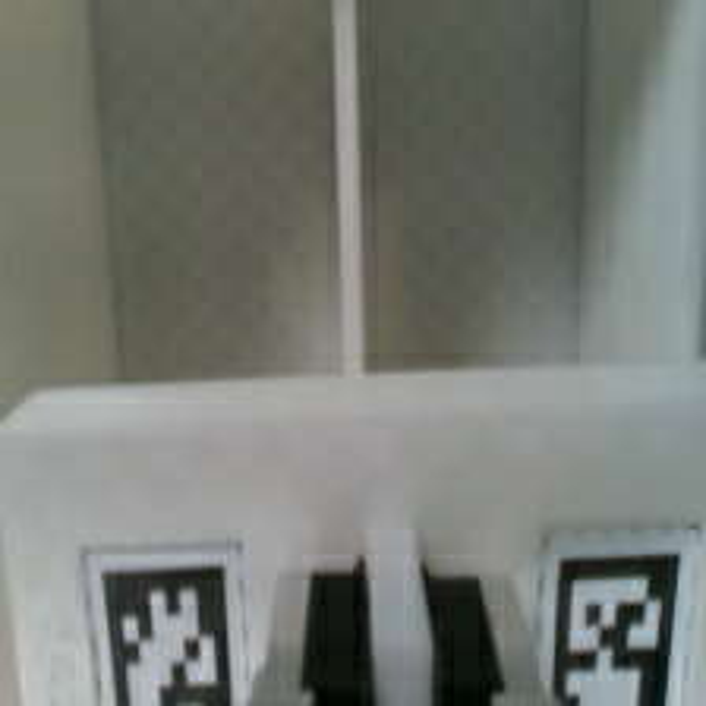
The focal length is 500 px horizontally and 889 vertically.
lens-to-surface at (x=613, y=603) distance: 3 in
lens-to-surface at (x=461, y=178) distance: 5 in
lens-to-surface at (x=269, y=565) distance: 3 in
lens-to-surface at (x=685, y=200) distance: 4 in
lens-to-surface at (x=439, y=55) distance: 5 in
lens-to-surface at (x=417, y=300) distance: 5 in
